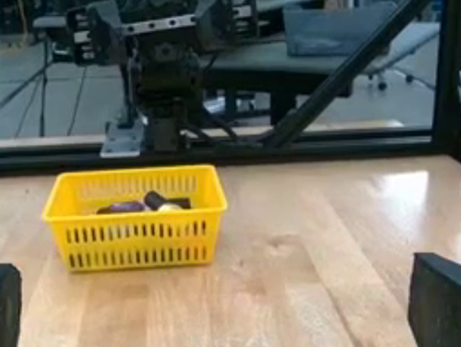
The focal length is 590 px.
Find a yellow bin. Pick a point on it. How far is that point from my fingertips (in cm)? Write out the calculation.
Where the fingertips would meet: at (213, 274), depth: about 11.0 cm
Yellow bin: at (120, 240), depth: about 48.8 cm
Ahead = object depth - fingertip depth = 48.8 - 11.0 = 37.8 cm
Right of the fingertips: about -4.2 cm
Down from the fingertips: about 3.8 cm
Total distance = sqrt(ahead^2 + right^2 + down^2) = sqrt(37.8^2 + (-4.2)^2 + 3.8^2) = 38.2 cm
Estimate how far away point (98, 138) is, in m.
0.852
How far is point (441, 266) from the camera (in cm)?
9.7
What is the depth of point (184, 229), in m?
0.485
